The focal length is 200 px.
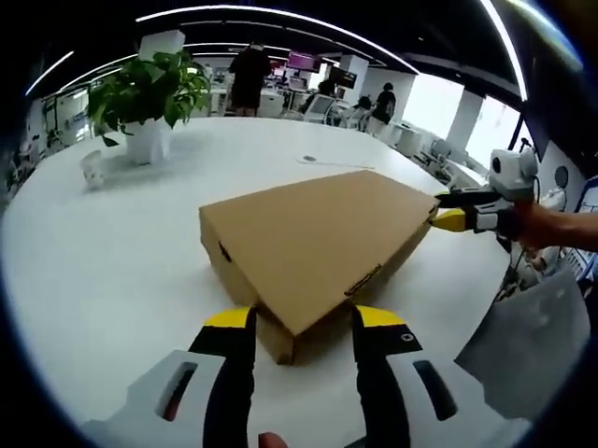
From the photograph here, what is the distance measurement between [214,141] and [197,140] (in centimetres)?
6.4

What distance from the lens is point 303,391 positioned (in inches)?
5.52

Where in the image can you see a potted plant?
[149, 89]

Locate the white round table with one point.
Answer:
(112, 252)

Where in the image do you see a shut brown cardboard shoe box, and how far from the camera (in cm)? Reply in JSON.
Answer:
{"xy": [308, 238], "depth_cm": 14.9}

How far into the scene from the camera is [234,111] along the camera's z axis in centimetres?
241.0

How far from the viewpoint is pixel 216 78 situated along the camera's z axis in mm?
4062

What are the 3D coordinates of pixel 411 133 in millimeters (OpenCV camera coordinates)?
(2608, -2222, 4029)

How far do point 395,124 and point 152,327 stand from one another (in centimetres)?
508.1

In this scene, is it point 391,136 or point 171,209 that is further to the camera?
point 391,136

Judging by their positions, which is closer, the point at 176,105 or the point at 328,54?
the point at 176,105

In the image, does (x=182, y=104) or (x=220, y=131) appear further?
(x=220, y=131)

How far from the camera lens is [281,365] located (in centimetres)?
15.9

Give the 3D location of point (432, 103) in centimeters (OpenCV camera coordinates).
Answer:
(350.7, -333.3, 391.7)

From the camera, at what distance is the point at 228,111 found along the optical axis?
2504 mm

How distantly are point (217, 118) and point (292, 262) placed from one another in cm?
100.6

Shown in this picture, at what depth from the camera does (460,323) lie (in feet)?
0.729

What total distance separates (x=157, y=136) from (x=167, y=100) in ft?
0.435

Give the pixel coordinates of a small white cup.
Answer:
[91, 168]

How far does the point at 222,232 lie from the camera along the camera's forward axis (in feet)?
0.476

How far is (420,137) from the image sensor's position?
4.019 m
